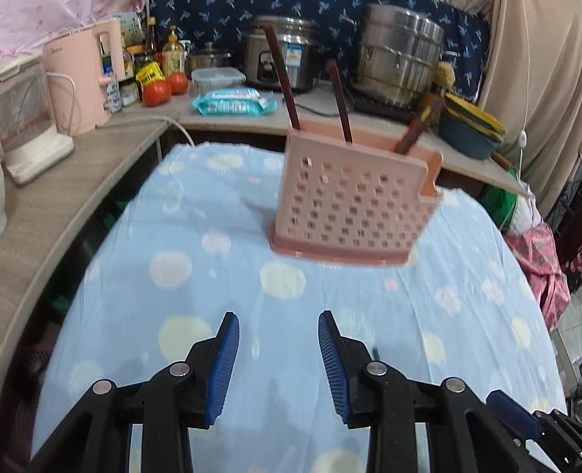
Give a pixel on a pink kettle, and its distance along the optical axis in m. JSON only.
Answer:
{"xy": [82, 79], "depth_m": 0.346}

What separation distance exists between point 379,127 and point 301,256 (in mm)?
530

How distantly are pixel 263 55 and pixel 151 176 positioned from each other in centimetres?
54.4

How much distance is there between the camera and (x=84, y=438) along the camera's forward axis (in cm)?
4.0

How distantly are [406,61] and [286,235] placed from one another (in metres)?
0.659

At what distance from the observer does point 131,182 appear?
15.44 inches

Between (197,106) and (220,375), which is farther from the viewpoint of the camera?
(197,106)

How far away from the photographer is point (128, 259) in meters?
0.265

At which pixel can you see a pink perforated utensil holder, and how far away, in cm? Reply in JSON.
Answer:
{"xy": [353, 202], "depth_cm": 26.1}

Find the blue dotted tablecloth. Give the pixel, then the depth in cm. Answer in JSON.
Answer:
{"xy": [207, 278], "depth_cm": 26.7}

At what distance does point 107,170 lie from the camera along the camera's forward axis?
1.056ft

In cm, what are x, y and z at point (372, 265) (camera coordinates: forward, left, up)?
(32.1, -10.1, -3.5)

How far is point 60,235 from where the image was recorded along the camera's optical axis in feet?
0.730

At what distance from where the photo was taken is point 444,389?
0.204 ft

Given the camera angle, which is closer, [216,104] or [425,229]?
[425,229]

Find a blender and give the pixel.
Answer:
(28, 123)

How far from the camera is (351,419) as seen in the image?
6.2cm

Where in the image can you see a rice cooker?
(287, 53)

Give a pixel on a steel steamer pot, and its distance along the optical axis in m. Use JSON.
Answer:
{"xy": [399, 58], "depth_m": 0.581}

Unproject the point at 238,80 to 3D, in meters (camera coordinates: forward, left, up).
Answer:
(0.644, 0.140, 0.433)

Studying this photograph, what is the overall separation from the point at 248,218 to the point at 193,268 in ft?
0.342

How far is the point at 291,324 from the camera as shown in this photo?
0.248 metres

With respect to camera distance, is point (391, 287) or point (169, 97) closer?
point (391, 287)
